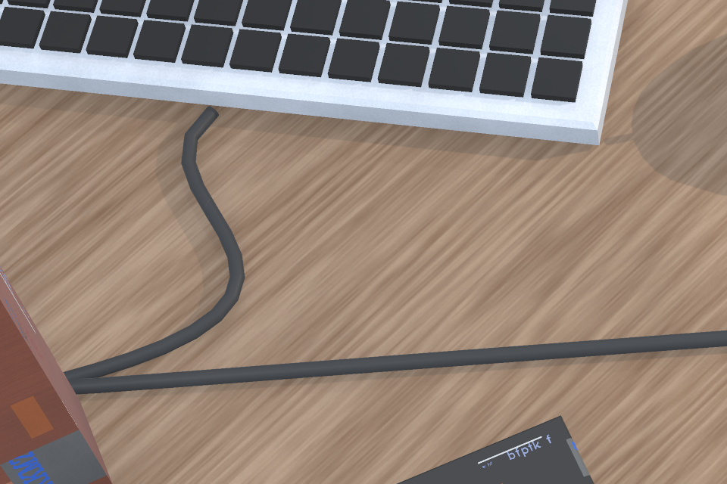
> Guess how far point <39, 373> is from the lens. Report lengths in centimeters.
Roughly 69.1 centimeters
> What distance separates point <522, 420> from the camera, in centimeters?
Roughly 75.6 centimeters
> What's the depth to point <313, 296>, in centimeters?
Roughly 79.2 centimeters
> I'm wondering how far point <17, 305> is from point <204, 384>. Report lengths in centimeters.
Roughly 10.0 centimeters
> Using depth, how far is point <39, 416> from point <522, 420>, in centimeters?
Roughly 16.3 centimeters
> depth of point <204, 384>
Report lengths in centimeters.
Roughly 77.8 centimeters
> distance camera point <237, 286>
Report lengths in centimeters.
Roughly 79.3 centimeters
